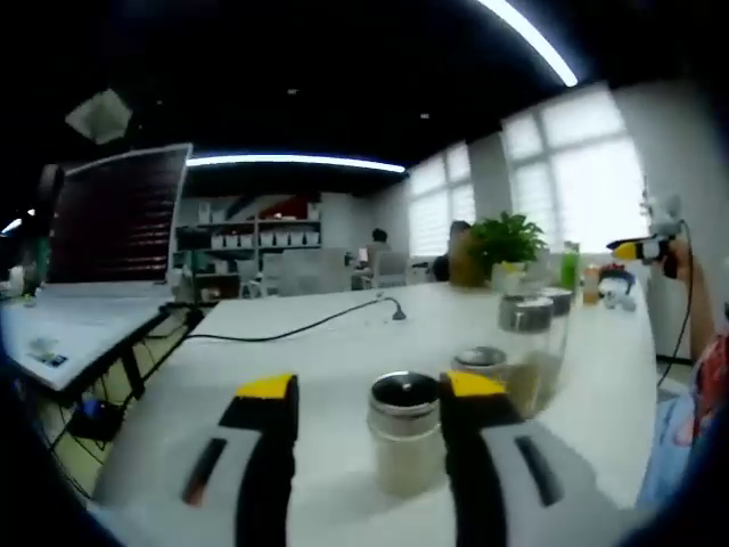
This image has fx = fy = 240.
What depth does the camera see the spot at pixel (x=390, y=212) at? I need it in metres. Around 5.23 meters.
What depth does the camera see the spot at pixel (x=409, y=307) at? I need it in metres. Around 0.76 meters.
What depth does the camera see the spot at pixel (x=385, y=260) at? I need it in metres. Around 2.70 meters.
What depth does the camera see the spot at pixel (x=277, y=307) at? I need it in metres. Around 0.80 meters.
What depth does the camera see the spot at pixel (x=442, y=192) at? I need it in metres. Around 3.63 meters.
